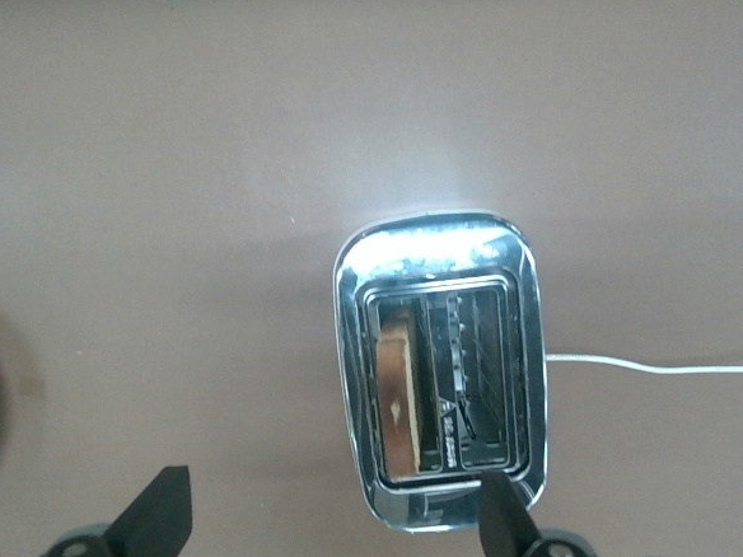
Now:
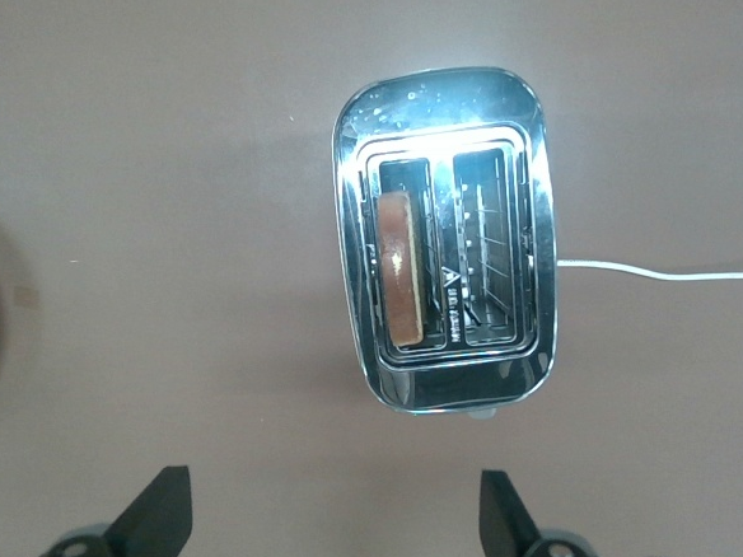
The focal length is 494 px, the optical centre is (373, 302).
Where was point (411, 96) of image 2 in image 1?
[409, 241]
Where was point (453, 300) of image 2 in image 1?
[449, 428]
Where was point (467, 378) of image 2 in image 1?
[462, 500]
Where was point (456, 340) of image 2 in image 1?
[452, 465]
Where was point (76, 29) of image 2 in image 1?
[88, 137]
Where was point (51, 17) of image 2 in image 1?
[64, 125]
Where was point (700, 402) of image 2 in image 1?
[691, 489]
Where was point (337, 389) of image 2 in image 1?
[336, 477]
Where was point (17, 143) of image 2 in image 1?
[27, 241]
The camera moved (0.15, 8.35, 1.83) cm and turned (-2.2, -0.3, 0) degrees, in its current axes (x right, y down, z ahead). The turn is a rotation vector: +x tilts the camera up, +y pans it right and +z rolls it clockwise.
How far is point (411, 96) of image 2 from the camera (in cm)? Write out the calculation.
Same point in image 1: (409, 241)
Lens distortion: small
Without the rotation = (409, 241) rotated by (2.2, 0.3, 0) degrees = (412, 222)
Disparity in y = 222 − 96 = 126 px
Pixels from centre = 222 − 302 = -80 px
Depth = (focal length × move down − pixels from centre × move ahead) ÷ disparity = (494 × 8.35 − (-80) × 1.83) ÷ 126 = (4124.9 − (-146.4)) ÷ 126 = 4271.3 ÷ 126 = 33.9 cm
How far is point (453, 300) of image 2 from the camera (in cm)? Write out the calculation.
Same point in image 1: (449, 428)
Lens distortion: small
Without the rotation = (449, 428) rotated by (2.2, 0.3, 0) degrees = (451, 408)
Disparity in y = 408 − 300 = 108 px
Pixels from centre = 408 − 302 = 106 px
Depth = (focal length × move down − pixels from centre × move ahead) ÷ disparity = (494 × 8.35 − 106 × 1.83) ÷ 108 = (4124.9 − 193.98) ÷ 108 = 3930.92 ÷ 108 = 36.4 cm
